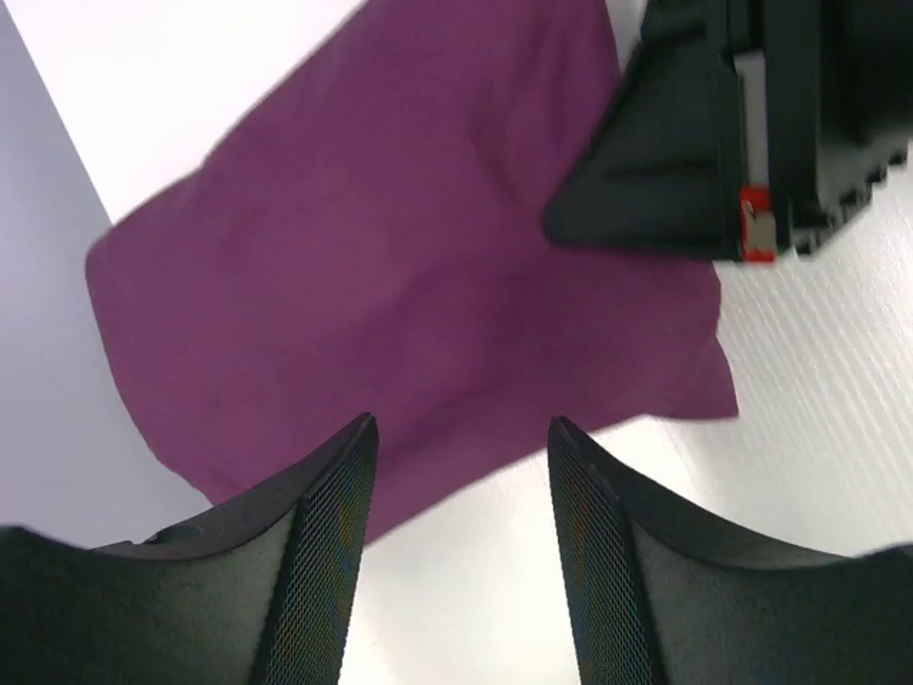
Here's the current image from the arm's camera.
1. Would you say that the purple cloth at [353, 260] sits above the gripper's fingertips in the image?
Yes
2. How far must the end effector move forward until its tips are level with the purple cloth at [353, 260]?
About 4.6 inches
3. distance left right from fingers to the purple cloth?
Left: 2.1 inches
